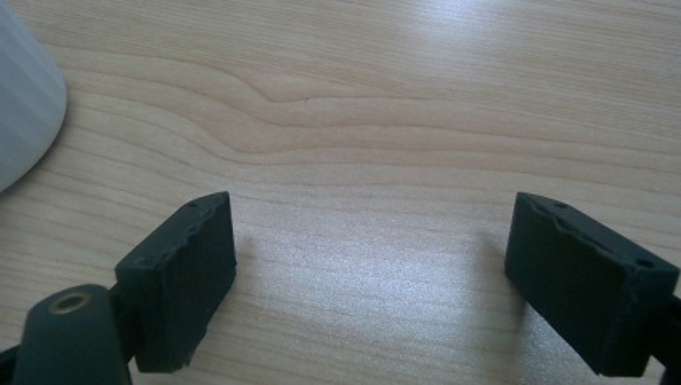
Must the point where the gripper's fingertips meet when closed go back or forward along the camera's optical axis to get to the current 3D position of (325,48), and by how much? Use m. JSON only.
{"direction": "forward", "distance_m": 0.036}

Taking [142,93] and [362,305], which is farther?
[142,93]

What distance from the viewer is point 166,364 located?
6.4cm

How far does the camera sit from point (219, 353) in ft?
0.30

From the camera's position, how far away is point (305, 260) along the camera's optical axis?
106 mm

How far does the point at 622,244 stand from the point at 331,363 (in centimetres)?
7.1

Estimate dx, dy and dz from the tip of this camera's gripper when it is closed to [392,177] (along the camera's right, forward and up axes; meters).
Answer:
(0.009, 0.007, 0.012)

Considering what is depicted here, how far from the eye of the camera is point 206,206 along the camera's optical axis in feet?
0.27

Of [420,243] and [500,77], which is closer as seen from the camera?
[420,243]

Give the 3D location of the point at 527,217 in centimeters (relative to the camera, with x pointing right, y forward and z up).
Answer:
(4.4, 8.1, -0.6)

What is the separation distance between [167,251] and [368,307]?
0.06m

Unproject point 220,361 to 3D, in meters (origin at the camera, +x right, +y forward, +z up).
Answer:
(-0.032, 0.092, -0.045)

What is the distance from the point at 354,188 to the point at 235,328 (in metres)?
0.06

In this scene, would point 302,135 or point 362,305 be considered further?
point 302,135

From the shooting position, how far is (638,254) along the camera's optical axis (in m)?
0.06

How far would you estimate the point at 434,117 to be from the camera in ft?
0.43

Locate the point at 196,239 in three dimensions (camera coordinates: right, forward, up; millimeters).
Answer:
(-29, 71, -10)

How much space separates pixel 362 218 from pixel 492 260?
0.136 feet

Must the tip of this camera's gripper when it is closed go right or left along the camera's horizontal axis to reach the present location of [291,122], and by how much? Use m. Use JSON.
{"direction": "left", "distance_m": 0.027}

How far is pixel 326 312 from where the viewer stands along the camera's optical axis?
0.10 metres

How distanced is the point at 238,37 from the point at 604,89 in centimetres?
15.2

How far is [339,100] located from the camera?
0.443ft

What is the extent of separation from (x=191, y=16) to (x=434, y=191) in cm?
13.4

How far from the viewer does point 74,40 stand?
15.1 cm

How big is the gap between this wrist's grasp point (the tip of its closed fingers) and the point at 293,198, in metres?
0.03
